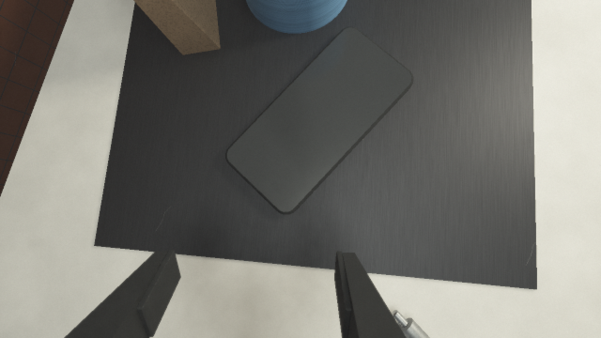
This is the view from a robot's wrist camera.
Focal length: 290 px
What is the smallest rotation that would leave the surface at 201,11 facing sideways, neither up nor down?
About 10°.
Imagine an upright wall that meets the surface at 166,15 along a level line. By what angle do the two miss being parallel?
About 0°.
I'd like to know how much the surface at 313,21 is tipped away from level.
About 89°.
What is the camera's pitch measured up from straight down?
About 9°.
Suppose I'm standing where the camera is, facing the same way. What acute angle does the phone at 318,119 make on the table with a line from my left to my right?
About 47°.
